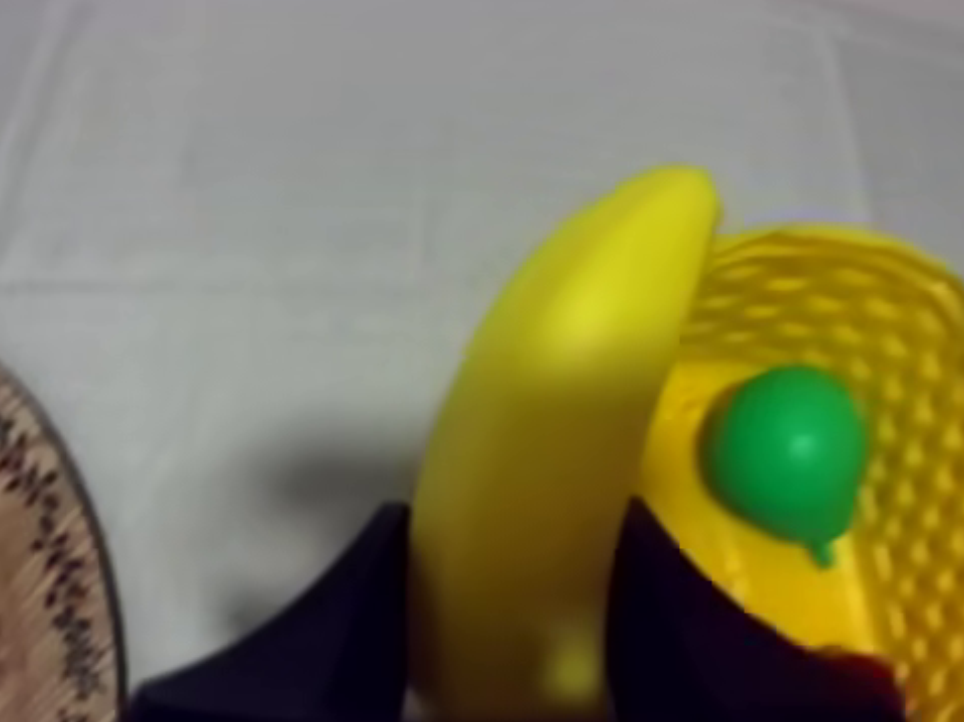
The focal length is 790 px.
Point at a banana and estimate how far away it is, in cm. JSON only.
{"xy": [567, 372], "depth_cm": 10.5}
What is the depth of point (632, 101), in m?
0.393
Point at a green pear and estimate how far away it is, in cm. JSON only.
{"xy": [785, 448], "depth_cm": 28.8}
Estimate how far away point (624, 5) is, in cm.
41.6
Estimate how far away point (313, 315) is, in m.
0.332
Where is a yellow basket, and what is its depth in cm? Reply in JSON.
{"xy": [950, 493], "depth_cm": 28.3}
